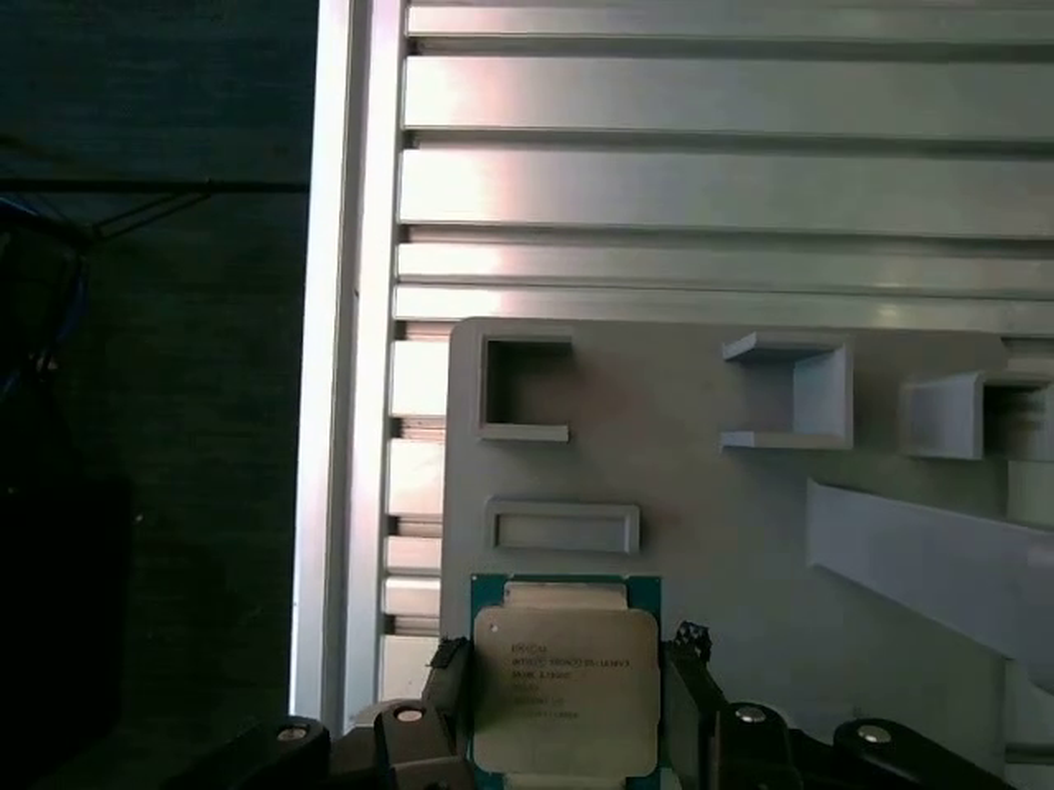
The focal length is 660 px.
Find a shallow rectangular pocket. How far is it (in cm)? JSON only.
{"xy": [564, 527], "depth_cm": 24.4}
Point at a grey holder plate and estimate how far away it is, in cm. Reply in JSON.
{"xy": [741, 545], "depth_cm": 25.3}
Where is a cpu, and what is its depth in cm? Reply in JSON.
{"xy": [564, 693], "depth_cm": 15.1}
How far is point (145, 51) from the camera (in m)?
1.165
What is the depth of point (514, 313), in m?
0.267
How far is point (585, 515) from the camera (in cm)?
24.4
